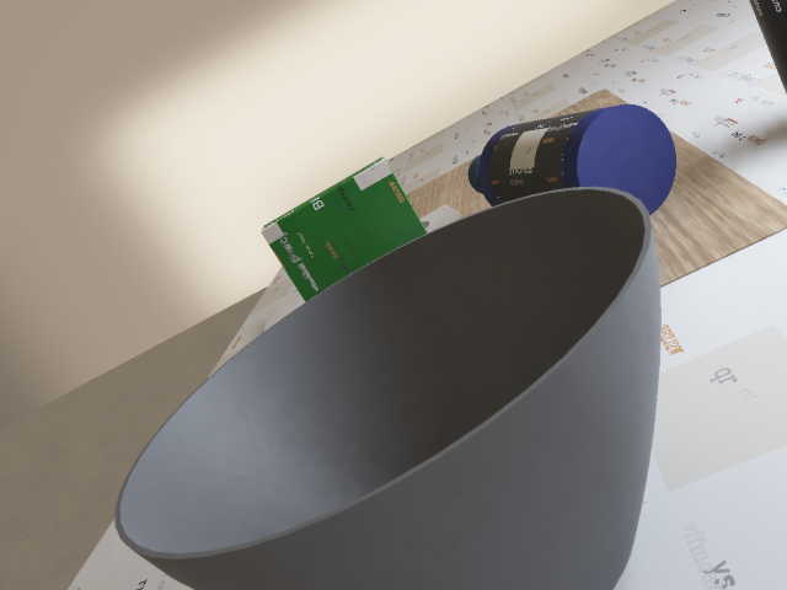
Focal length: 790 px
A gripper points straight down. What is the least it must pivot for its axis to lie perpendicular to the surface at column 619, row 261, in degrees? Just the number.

70

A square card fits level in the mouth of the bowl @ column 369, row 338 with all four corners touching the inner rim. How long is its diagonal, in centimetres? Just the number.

16.4

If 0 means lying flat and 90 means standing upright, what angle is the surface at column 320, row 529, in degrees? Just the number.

77

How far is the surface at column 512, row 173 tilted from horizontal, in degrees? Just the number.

64

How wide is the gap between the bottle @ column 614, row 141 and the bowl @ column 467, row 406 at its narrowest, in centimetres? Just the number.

14.8

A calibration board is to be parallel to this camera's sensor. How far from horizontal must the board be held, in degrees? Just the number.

74

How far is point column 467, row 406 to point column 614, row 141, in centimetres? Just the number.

19.9

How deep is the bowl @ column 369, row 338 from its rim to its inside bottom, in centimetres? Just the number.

8.1

